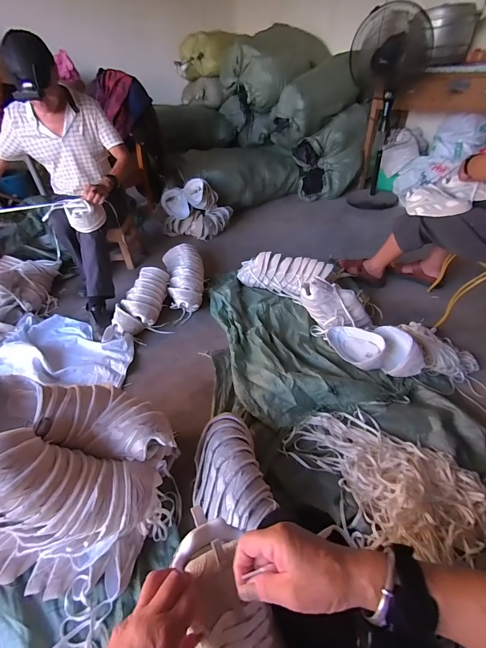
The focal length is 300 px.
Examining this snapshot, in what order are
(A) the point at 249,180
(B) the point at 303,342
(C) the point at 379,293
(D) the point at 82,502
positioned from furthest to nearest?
(A) the point at 249,180
(C) the point at 379,293
(B) the point at 303,342
(D) the point at 82,502

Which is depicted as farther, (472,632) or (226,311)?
(226,311)

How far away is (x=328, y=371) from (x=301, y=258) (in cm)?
60.8

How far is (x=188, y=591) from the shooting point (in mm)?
313

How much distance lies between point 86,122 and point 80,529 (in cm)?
164.8

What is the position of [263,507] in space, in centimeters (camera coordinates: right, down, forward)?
(4.5, 41.5, 69.0)

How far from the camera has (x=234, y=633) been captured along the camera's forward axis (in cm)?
33.5

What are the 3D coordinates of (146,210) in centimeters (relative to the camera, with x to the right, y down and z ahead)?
(-82.2, -97.0, 247.2)

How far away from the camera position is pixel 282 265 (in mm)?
1501

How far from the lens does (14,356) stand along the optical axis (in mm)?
1253

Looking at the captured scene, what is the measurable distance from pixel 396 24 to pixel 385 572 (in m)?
2.78

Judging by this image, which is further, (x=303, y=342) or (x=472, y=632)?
(x=303, y=342)

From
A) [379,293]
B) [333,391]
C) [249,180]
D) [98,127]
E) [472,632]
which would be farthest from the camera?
[249,180]

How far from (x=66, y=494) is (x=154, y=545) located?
0.30m

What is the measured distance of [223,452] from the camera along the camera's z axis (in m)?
0.76

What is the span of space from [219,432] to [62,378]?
78.3 centimetres

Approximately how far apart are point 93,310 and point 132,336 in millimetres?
229

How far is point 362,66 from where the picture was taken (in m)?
2.00

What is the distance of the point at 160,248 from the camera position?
211.7 cm

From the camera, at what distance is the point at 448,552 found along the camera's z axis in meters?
0.67

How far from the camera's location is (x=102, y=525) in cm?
60.3

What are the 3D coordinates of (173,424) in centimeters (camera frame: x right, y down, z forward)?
(-24.1, 34.6, 103.7)

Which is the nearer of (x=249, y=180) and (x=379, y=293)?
(x=379, y=293)
